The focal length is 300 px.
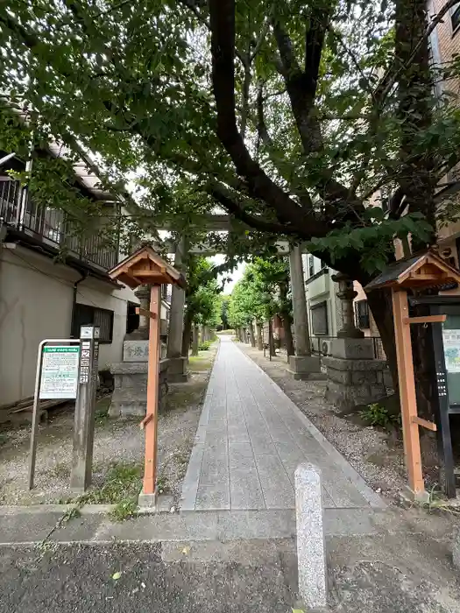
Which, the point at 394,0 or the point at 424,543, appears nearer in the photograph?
the point at 424,543

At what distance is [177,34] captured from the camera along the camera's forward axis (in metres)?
3.82

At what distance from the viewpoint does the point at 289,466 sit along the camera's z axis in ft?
13.5

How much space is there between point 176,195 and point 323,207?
2.90 meters

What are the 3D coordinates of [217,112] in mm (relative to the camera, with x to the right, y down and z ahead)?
(-140, -2216, 3477)

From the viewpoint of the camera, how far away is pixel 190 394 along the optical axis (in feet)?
29.4

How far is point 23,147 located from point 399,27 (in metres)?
5.70

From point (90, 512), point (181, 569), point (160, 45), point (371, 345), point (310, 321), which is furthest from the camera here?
point (310, 321)

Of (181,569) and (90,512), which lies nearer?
(181,569)

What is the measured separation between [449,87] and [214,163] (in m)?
6.72

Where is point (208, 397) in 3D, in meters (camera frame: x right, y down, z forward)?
(-0.61, 2.52, 8.45)

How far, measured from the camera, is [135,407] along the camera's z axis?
6.61 metres

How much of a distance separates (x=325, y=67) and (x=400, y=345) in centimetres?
605

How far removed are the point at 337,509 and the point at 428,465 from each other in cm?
163

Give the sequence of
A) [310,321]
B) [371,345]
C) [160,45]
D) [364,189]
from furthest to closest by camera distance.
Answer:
1. [310,321]
2. [371,345]
3. [364,189]
4. [160,45]

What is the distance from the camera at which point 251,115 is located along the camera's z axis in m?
6.44

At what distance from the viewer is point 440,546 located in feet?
8.38

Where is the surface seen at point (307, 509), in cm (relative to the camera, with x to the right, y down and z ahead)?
(55, 144, 216)

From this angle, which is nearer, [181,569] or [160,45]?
[181,569]

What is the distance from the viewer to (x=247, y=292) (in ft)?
79.1

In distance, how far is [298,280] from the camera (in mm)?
11594

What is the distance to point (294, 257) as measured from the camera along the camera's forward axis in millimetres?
11961

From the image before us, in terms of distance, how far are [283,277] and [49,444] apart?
441 inches
